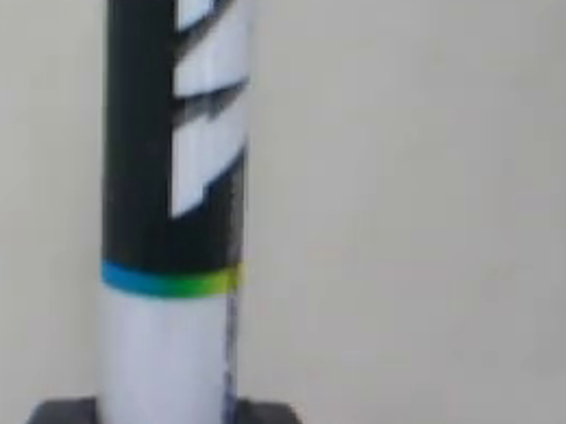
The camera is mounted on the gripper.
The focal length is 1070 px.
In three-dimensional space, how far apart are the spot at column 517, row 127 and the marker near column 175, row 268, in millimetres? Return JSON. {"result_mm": 64}
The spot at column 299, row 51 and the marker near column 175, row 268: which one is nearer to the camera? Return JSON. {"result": "marker near column 175, row 268"}
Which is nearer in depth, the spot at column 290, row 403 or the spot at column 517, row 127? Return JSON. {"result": "spot at column 517, row 127"}
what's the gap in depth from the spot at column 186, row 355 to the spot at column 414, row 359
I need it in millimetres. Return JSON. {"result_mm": 60}
